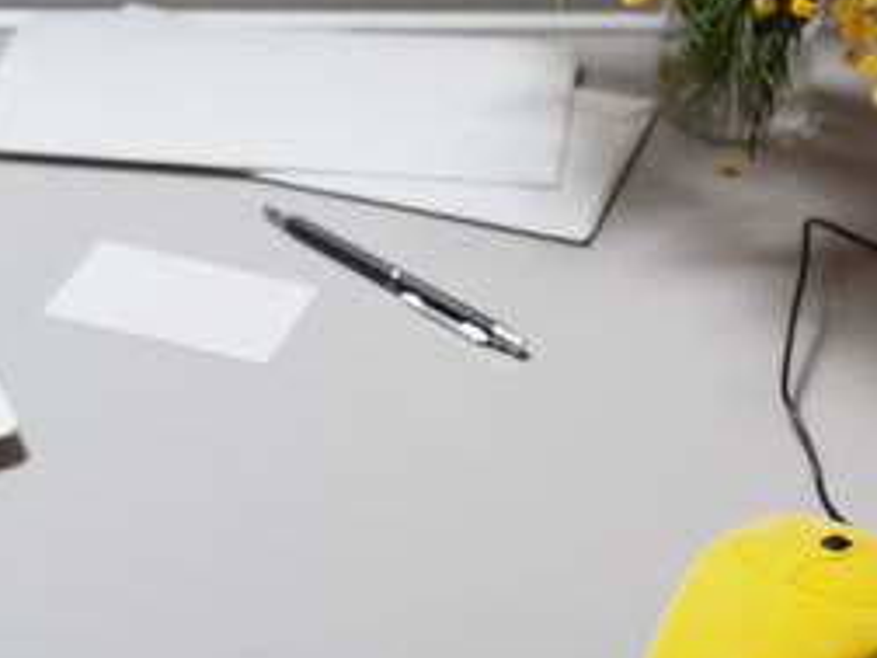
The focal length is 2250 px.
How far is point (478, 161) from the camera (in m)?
0.862
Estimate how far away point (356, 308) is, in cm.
80.5
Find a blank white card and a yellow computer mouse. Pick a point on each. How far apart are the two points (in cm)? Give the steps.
Blank white card: at (182, 301), depth ≈ 81.2 cm
Yellow computer mouse: at (770, 649), depth ≈ 64.4 cm
Difference in the image plane ≈ 19.7 cm
Depth difference = 81.2 - 64.4 = 16.8 cm
Distance = √(difference in the image plane² + depth difference²) = √(19.7² + 16.8²) = 25.9 cm
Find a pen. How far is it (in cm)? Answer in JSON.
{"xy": [401, 283], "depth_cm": 80.8}
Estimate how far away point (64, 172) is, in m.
0.886
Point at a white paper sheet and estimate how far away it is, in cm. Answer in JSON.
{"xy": [276, 95], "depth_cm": 90.8}
